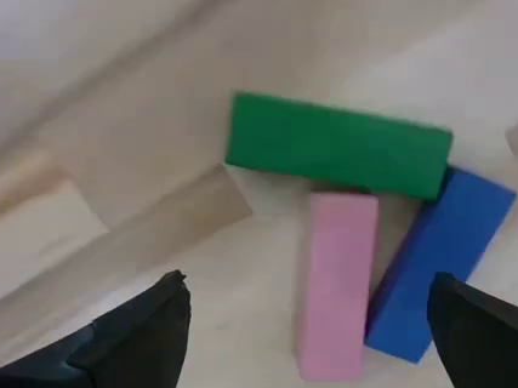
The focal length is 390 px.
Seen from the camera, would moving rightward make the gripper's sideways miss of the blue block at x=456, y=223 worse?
no
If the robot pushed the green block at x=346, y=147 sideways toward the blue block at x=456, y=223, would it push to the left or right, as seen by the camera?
right
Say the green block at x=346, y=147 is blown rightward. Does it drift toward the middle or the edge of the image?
the edge
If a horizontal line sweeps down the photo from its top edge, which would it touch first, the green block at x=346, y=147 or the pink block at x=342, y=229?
the green block
